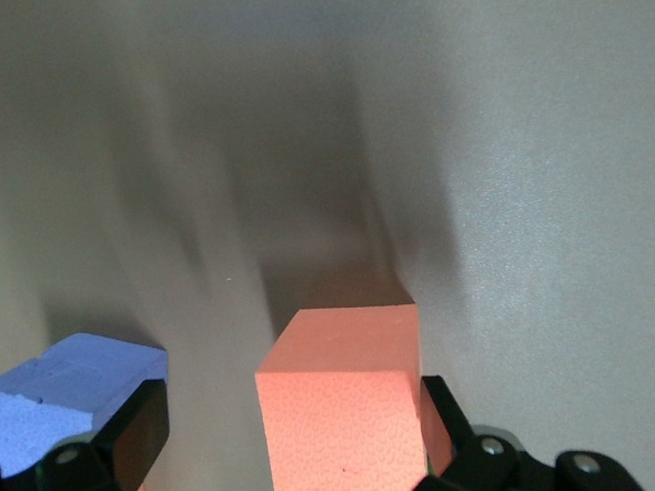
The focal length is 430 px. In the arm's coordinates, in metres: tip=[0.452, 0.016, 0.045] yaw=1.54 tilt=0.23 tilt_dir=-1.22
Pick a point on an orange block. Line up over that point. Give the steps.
Orange block: at (339, 377)
Spot straight below the gripper: (295, 382)
Offset right in the picture: about 0.018 m
Offset up in the picture: about 0.009 m
Picture right, in the arm's axes = (cos(yaw), sin(yaw)) = (cos(1.54), sin(1.54)) = (0.031, 1.000)
Picture up, in the arm's axes = (-sin(yaw), cos(yaw)) = (-1.000, 0.031)
Move = offset right * picture right + offset up * picture up = 0.018 * (0.031, 1.000) + 0.009 * (-1.000, 0.031) = (-0.008, 0.018) m
Target = tip + move = (0.452, 0.016) + (-0.008, 0.018) = (0.444, 0.034) m
Length of the move = sqrt((-0.008)^2 + 0.018^2) = 0.01970 m
Lined up to begin with (within 0.02 m)? 0.01970 < 0.02, so yes
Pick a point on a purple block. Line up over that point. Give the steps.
Purple block: at (62, 393)
Spot straight below the gripper: (295, 382)
Offset right in the picture: about -0.108 m
Offset up in the picture: about -0.017 m
Picture right, in the arm's axes = (cos(yaw), sin(yaw)) = (cos(1.54), sin(1.54)) = (0.031, 1.000)
Picture up, in the arm's axes = (-sin(yaw), cos(yaw)) = (-1.000, 0.031)
Move = offset right * picture right + offset up * picture up = -0.108 * (0.031, 1.000) + (-0.017) * (-1.000, 0.031) = (0.014, -0.109) m
Target = tip + move = (0.452, 0.016) + (0.014, -0.109) = (0.466, -0.093) m
Length of the move = sqrt(0.014^2 + (-0.109)^2) = 0.110 m
Lined up to begin with (within 0.02 m)? 0.110 >= 0.02, so no
